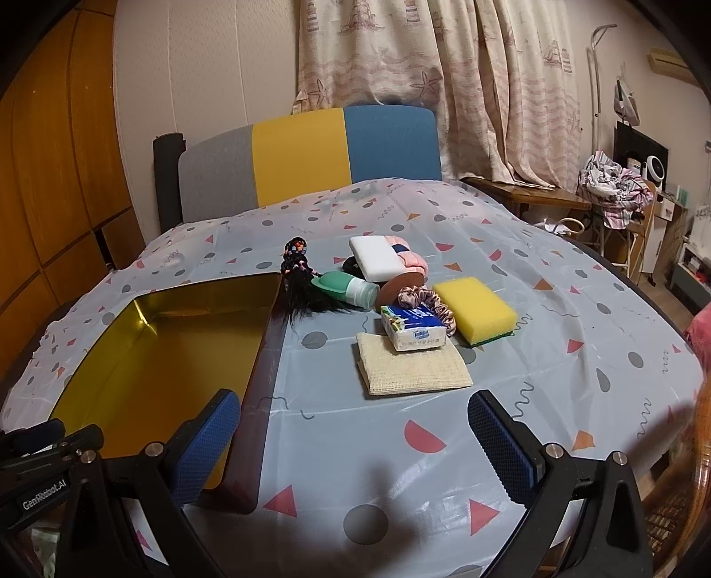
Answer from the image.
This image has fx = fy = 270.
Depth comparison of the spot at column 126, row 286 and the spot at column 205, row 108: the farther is the spot at column 205, row 108.
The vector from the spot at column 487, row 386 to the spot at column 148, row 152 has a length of 1.720 m.
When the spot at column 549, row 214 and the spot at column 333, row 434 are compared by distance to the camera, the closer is the spot at column 333, row 434.
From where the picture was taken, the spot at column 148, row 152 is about 0.975 m away.
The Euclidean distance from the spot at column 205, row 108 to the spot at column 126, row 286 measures 1.031 m.
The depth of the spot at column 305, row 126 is 0.878 m.
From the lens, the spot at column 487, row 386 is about 0.235 m away.
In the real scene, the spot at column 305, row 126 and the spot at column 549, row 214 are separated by 1.075 m, point to point.
